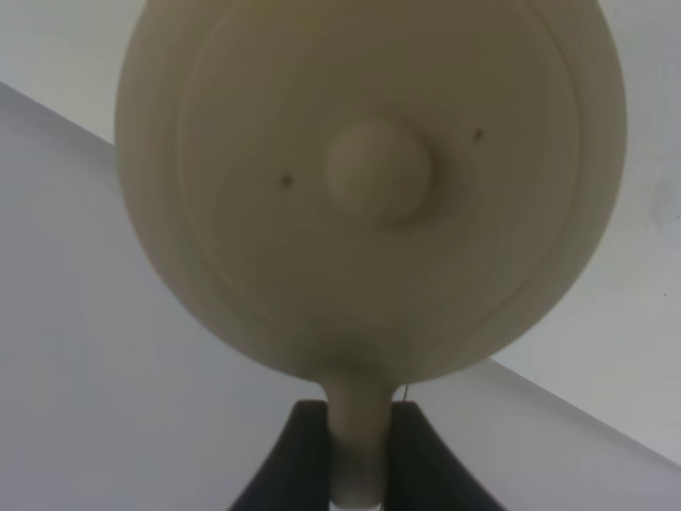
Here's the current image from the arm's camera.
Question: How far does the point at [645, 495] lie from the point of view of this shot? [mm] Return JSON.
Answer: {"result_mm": 446}

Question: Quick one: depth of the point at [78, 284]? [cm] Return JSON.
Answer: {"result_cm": 35.8}

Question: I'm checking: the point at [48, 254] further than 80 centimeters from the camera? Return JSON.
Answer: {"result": false}

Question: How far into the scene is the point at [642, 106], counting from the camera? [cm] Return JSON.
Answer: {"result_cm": 23.8}

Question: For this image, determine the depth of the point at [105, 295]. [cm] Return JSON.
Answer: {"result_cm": 36.5}

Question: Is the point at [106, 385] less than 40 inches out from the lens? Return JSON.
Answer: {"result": true}

